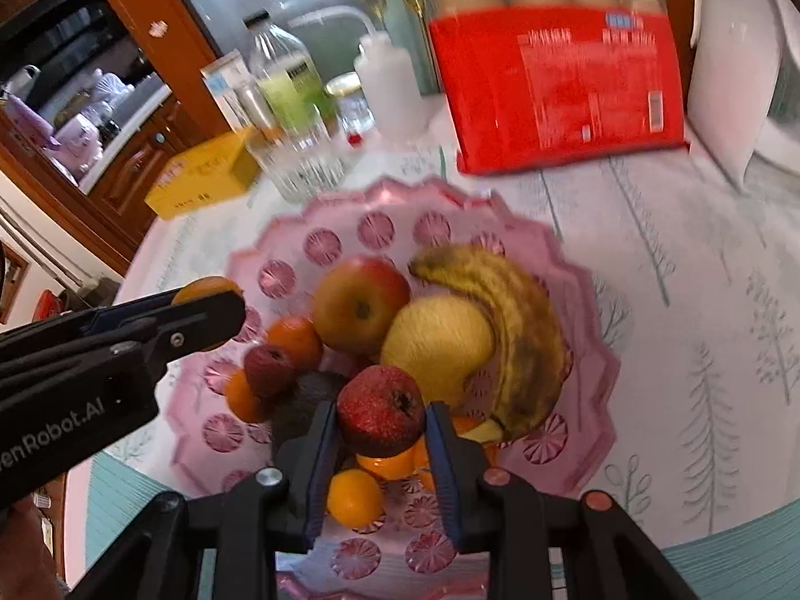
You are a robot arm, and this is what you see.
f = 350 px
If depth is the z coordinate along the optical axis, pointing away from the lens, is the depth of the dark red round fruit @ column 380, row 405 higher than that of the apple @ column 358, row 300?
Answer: No
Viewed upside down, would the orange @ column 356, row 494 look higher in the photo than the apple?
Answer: Yes
